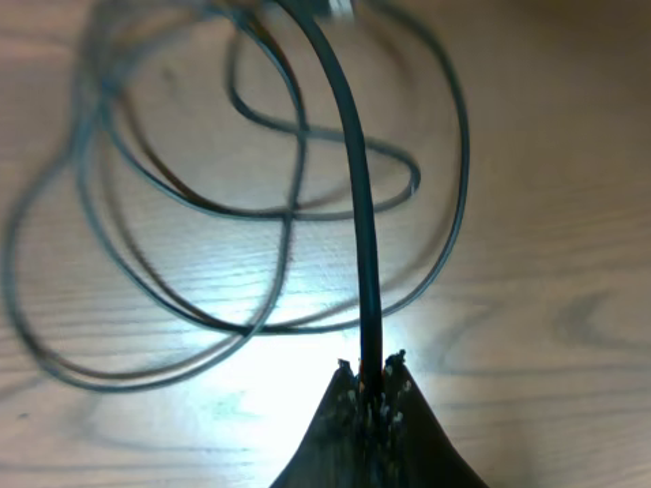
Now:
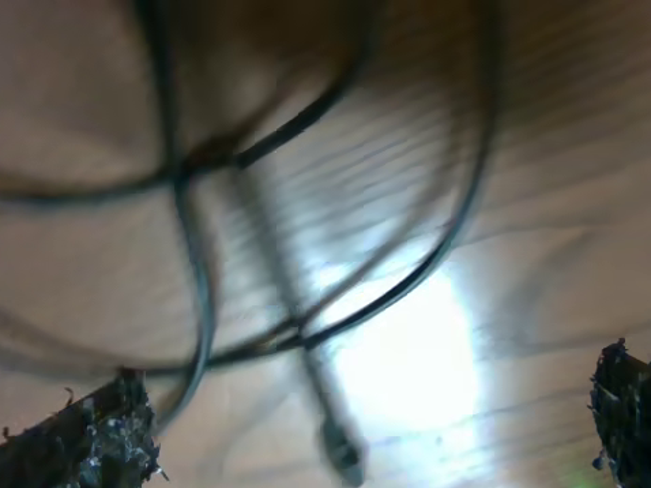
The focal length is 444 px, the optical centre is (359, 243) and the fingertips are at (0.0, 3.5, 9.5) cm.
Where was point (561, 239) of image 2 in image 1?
[475, 310]
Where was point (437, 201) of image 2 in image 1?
[416, 270]
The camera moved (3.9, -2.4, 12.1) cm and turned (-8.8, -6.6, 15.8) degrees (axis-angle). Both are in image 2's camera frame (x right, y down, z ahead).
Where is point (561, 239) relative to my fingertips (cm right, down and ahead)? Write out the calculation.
Same point in image 1: (475, 310)
Lens distortion: small
Corrected for the turn = (475, 310) rotated by (8.8, 6.6, -15.8) degrees = (535, 201)
Disparity in y = 201 - 239 = -38 px
Pixels from centre = 201 - 243 = -42 px
Depth = (focal length * move down - pixels from centre * move ahead) / disparity = (444 * (-2.4) - (-42) * 12.1) / (-38) = (-1065.6 - (-508.2)) / (-38) = -557.4 / (-38) = 14.7 cm
Right of the camera = (x - centre x) * depth / focal length = (561 - 359) * 14.7 / 444 = 6.7 cm
Down from the camera = (y - centre y) * depth / focal length = (239 - 243) * 14.7 / 444 = -0.1 cm
Offset = (right, down, depth) - fingertips = (6.7, -0.1, 14.7) - (0.0, 3.5, 9.5) = (6.7, -3.6, 5.2) cm
Between the fingers? no
